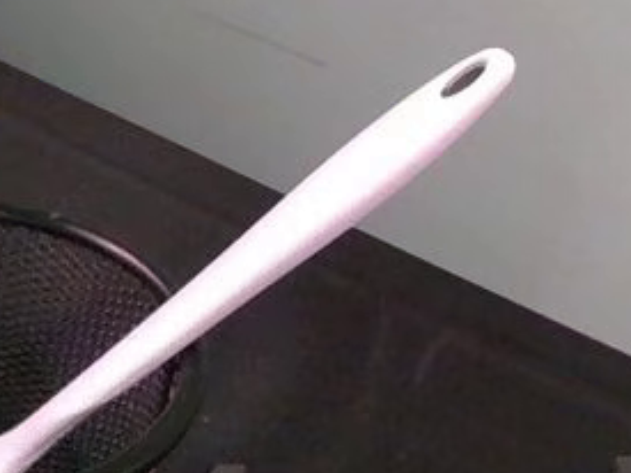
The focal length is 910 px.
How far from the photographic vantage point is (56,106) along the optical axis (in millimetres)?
454

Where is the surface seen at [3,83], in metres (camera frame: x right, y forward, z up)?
(-0.156, 0.456, 0.077)

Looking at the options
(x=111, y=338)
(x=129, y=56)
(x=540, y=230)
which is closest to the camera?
(x=111, y=338)

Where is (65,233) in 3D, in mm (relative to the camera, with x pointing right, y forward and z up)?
(-57, 212, 1)

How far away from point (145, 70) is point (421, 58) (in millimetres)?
257

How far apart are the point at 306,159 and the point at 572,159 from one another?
0.230 metres

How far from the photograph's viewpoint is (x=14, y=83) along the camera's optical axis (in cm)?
45.9

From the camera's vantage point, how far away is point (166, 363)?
7.63 inches

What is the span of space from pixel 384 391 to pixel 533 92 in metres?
0.408

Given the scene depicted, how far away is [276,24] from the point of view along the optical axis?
75.2cm

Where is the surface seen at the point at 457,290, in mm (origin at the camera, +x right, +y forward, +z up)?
(67, 423, -25)

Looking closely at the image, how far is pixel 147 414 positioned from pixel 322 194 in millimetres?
61

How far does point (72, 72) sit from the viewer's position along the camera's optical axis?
0.846 metres

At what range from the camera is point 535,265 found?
76.8 cm

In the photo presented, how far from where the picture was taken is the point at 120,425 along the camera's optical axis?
20.4 cm

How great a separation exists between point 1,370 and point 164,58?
613 millimetres

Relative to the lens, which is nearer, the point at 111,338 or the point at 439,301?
the point at 111,338

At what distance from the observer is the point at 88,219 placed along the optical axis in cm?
39.2

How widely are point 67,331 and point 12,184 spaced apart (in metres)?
0.196

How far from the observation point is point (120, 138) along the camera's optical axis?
44.3 centimetres

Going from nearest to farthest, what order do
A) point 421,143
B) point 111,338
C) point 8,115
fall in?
1. point 421,143
2. point 111,338
3. point 8,115

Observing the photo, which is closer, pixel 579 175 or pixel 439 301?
pixel 439 301

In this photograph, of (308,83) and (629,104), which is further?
(308,83)
